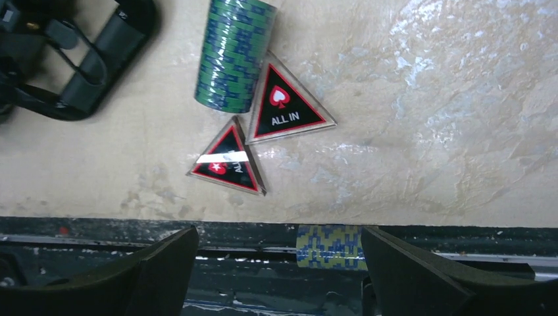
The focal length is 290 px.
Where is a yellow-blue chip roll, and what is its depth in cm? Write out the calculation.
Location: (331, 246)
Edge pixels: (330, 268), (332, 225)
Size in the image = √((332 - 330)² + (268 - 225)²) = 43 px
Real size ≈ 3.5 cm
Depth = focal length · real size / size in the image = 290 · 3.5 / 43 = 23.6 cm
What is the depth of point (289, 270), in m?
0.268
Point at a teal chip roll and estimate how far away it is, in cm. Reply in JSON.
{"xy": [233, 56], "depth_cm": 16.9}
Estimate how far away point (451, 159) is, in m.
0.203
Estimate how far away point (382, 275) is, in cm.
11.6
